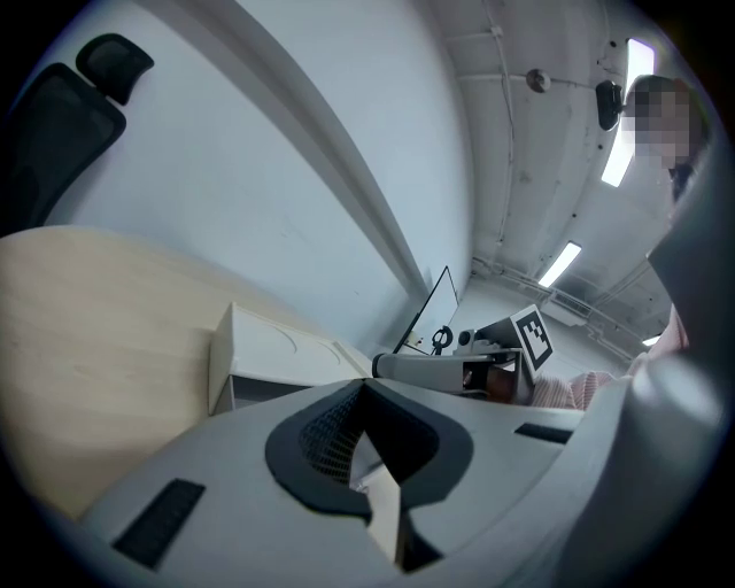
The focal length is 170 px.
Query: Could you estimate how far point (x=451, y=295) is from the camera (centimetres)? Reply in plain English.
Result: Point (x=451, y=295) has a depth from the camera of 193 cm.
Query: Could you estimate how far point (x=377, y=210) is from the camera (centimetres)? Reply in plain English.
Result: Point (x=377, y=210) has a depth from the camera of 100 cm.
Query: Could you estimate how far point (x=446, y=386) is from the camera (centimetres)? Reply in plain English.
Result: Point (x=446, y=386) has a depth from the camera of 13 cm.
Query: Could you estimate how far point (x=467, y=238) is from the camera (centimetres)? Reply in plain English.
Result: Point (x=467, y=238) has a depth from the camera of 232 cm.
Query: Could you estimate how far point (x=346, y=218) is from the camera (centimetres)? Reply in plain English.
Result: Point (x=346, y=218) has a depth from the camera of 91 cm.
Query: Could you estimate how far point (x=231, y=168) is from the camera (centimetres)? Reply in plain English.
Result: Point (x=231, y=168) has a depth from the camera of 45 cm.
